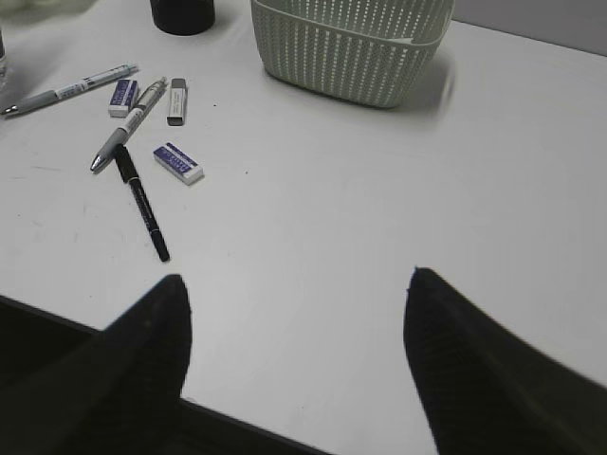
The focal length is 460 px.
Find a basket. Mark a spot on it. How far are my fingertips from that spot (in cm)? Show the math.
Where the fingertips would meet: at (301, 307), depth ≈ 12.1 cm
Basket: at (345, 43), depth ≈ 45.2 cm
Forward = object depth - fingertip depth = 45.2 - 12.1 = 33.1 cm
Right of the fingertips ≈ 4.0 cm
Down from the fingertips ≈ -18.7 cm
Total distance = √(forward² + right² + down²) = √(33.1² + 4.0² + (-18.7)²) = 38.2 cm
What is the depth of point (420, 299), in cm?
10.8
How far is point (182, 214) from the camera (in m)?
0.405
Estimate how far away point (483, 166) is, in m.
0.469
